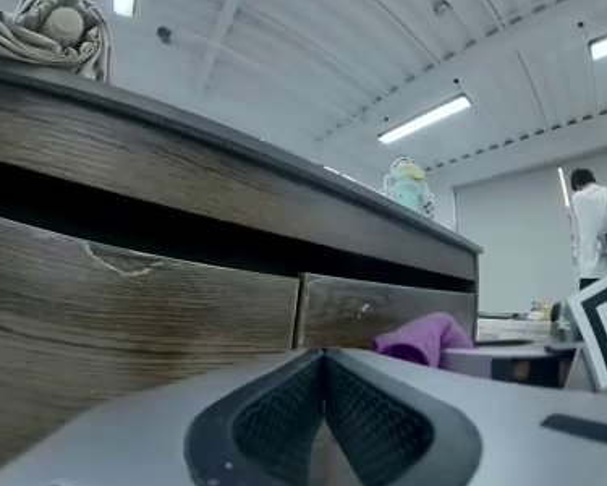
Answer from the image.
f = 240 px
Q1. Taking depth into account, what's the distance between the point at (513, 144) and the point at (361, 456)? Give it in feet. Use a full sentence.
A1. Taking depth into account, the point at (513, 144) and the point at (361, 456) are 13.9 feet apart.

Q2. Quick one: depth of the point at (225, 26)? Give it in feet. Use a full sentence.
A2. Along the camera's viewing axis, the point at (225, 26) is 5.4 feet out.

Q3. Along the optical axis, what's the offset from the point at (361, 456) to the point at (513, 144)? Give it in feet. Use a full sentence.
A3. The point at (513, 144) is farther from the camera than the point at (361, 456) by 8.6 feet.

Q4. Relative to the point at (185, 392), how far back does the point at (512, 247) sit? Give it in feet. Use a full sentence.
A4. Behind the point at (185, 392), at a greater camera distance, sits the point at (512, 247), by 8.9 feet.

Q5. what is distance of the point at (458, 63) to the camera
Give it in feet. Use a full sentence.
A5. The z-distance from the camera to the point at (458, 63) is 5.6 feet.

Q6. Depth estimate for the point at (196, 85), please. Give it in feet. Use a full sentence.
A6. The estimated depth of the point at (196, 85) from the camera is 7.9 feet.

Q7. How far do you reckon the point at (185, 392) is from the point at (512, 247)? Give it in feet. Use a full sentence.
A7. The estimated distance from the point at (512, 247) to the point at (185, 392) is 13.2 feet.

